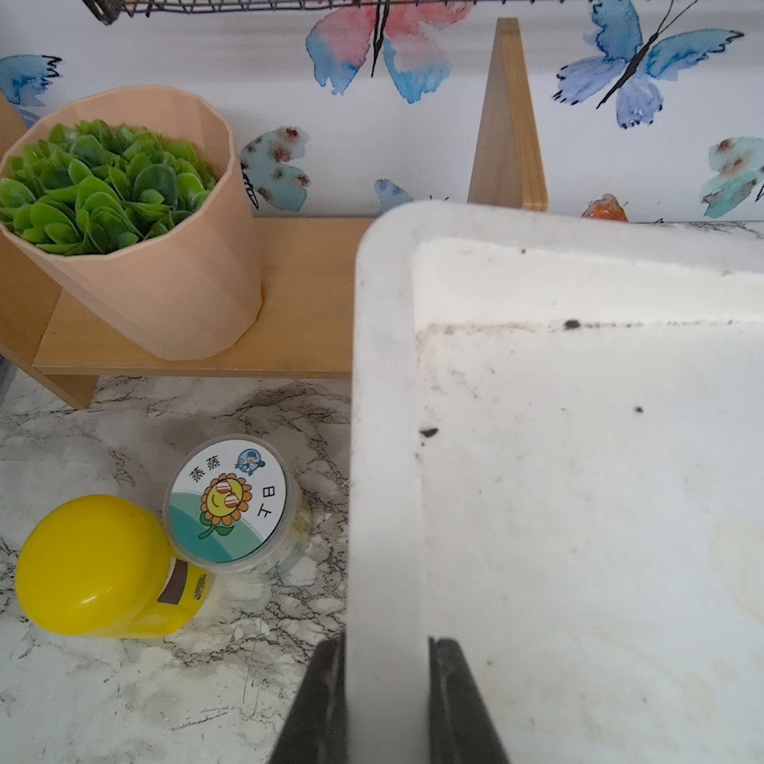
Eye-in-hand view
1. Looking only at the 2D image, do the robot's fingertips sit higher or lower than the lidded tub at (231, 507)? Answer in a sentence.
In the 2D image, the robot's fingertips appear lower than the lidded tub at (231, 507).
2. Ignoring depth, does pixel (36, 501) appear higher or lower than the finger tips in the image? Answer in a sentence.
In the image, pixel (36, 501) appears higher than the finger tips.
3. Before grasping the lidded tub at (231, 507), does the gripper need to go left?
yes
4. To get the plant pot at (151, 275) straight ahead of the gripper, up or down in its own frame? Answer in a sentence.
In the gripper's frame, pointing straight at the plant pot at (151, 275) requires the gripper to move up.
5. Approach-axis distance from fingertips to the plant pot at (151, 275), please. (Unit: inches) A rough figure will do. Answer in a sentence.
For the fingertips to be even with the plant pot at (151, 275), the arm must advance 7 in.
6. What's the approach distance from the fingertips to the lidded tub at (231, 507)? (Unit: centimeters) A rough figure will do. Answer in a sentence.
The remaining forward travel before the fingers are even with the lidded tub at (231, 507) is 16 cm.
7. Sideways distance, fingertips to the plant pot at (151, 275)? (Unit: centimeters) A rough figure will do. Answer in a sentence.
With respect to the gripper tips, the lateral displacement of the plant pot at (151, 275) is 12 cm to the left.
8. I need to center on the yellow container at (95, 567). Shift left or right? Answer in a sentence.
To line up with the yellow container at (95, 567), the gripper must shift left.
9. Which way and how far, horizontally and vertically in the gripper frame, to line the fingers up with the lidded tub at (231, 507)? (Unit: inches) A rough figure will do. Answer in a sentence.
To center the lidded tub at (231, 507) on the tool axis, the gripper moves 4 in to the left and 4 in down.
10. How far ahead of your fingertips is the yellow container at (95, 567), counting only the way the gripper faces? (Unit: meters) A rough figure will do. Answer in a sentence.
Looking down the gripper's axis, the fingertips are behind the yellow container at (95, 567) by 0.12 m.
